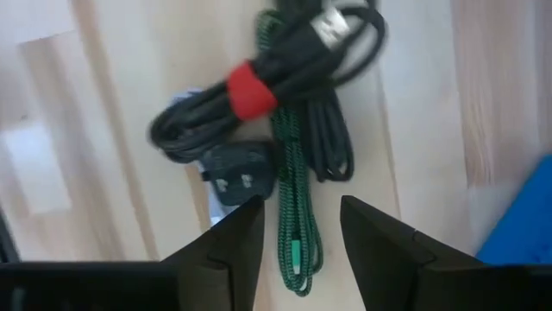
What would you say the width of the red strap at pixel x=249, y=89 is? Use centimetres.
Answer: 1.8 centimetres.
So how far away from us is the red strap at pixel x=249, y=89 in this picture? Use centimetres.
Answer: 12.9 centimetres.
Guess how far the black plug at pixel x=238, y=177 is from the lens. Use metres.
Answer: 0.140 metres.
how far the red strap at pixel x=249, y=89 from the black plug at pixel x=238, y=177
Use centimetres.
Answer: 4.3 centimetres.
